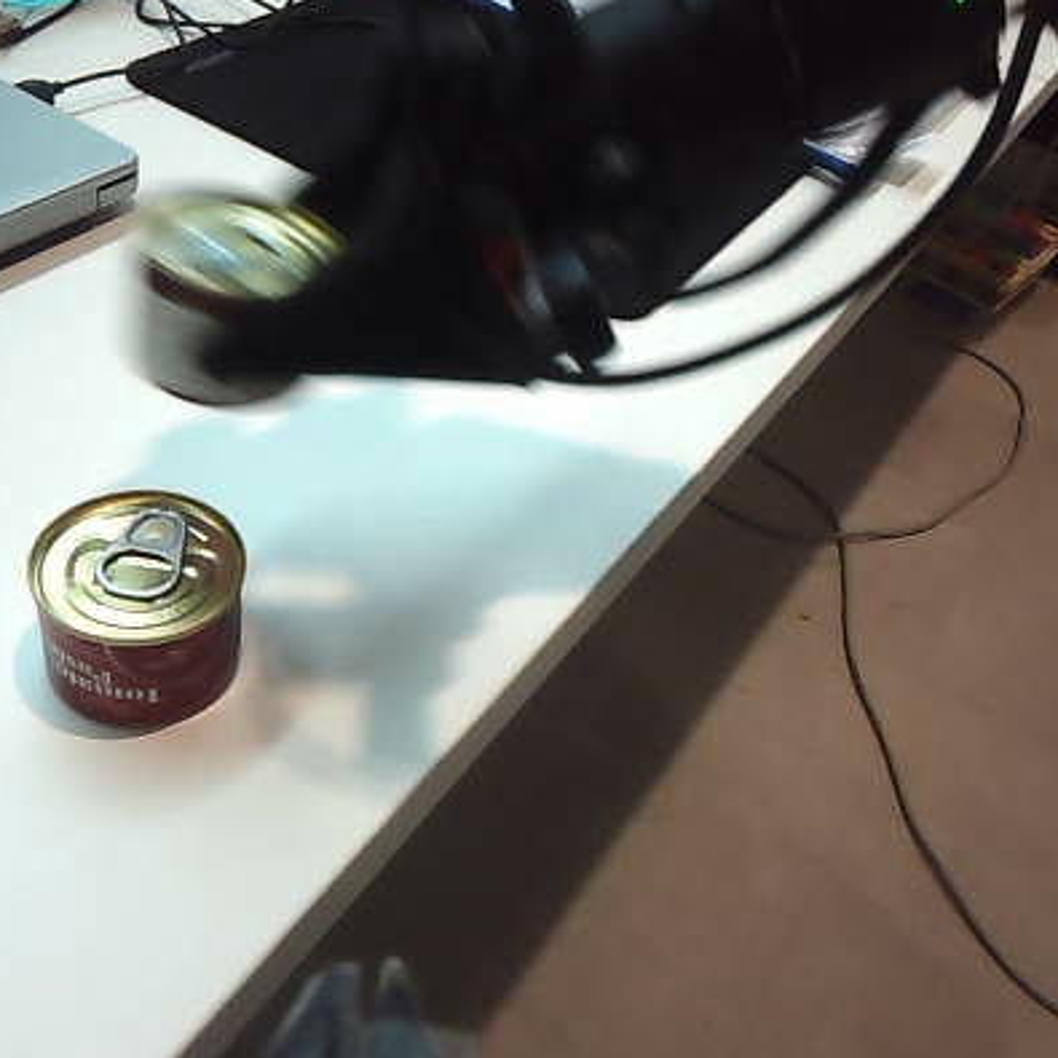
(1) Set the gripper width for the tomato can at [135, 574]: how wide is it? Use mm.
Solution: It's about 48 millimeters across.
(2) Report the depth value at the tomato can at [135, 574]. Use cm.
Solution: It's 31.1 centimeters away.
